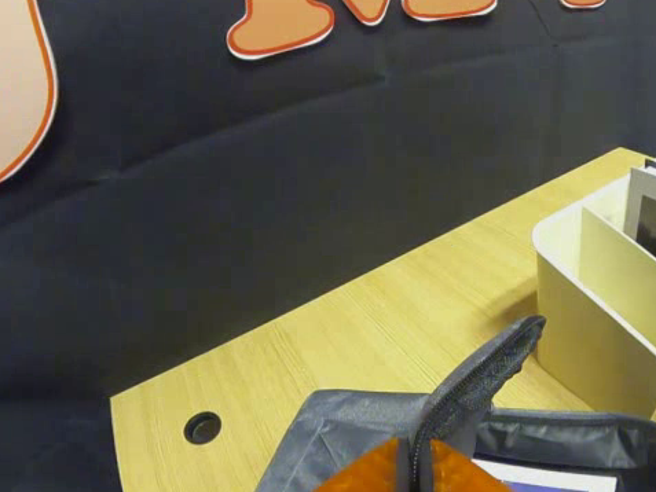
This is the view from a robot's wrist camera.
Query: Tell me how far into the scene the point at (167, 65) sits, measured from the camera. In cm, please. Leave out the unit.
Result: 39.7
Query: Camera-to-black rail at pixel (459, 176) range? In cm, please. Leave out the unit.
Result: Not found
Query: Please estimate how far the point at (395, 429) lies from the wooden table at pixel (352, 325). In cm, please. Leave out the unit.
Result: 22.8
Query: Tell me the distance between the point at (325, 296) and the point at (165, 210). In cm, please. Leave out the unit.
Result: 31.2
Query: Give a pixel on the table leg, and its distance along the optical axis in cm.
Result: Not found
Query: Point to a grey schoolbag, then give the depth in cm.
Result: (318, 433), 44.9 centimeters
